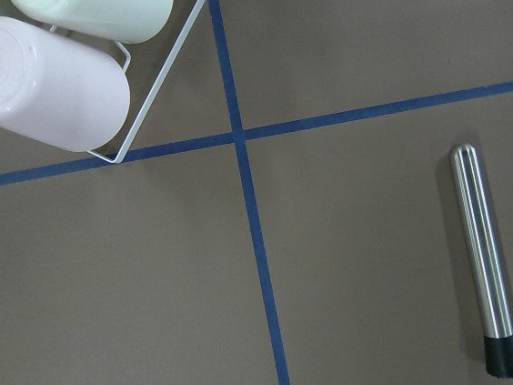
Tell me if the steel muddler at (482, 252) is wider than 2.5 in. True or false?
false

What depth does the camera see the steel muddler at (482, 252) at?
0.383 m or so.

